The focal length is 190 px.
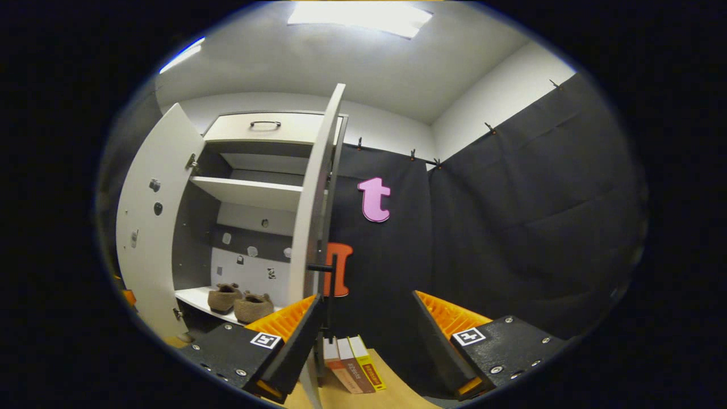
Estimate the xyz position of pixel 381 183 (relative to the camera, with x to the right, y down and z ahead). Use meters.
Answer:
(0.100, -0.165, 1.040)

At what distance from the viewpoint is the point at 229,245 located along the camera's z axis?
61.0 centimetres

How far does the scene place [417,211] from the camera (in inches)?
39.84

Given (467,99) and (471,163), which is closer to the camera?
(471,163)

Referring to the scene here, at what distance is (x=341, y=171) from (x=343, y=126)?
1.604 feet

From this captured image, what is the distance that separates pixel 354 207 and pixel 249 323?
78.4 cm

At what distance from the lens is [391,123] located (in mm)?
1919

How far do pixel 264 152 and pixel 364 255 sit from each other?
690 millimetres

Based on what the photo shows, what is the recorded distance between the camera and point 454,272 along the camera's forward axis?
76.7cm

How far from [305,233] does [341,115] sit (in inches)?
22.39

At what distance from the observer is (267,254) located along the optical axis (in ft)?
2.128

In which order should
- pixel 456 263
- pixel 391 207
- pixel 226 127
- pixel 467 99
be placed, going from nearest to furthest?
pixel 226 127 < pixel 456 263 < pixel 391 207 < pixel 467 99

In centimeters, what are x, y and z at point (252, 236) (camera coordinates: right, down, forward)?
(-47.1, 13.3, 65.3)

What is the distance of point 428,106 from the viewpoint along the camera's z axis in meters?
1.825

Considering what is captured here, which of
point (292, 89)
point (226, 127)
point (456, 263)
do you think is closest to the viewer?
point (226, 127)

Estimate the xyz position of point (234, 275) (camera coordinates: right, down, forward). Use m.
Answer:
(-0.554, 0.324, 0.577)

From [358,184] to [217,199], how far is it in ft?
2.460

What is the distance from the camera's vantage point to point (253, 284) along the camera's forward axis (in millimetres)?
593

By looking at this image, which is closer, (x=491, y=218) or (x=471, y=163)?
(x=491, y=218)

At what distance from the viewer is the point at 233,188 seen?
473mm

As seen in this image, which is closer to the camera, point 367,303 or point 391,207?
point 367,303

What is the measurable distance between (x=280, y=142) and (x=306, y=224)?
44.4cm

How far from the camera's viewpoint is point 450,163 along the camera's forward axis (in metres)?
1.011
